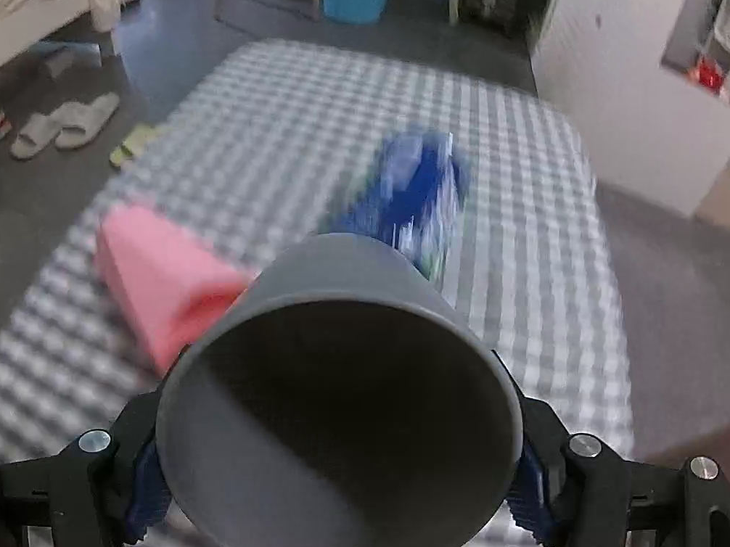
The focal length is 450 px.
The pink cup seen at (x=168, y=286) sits 7.7 in from the camera.
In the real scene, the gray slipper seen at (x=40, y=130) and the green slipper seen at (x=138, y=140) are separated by 14.4 in, point to point.
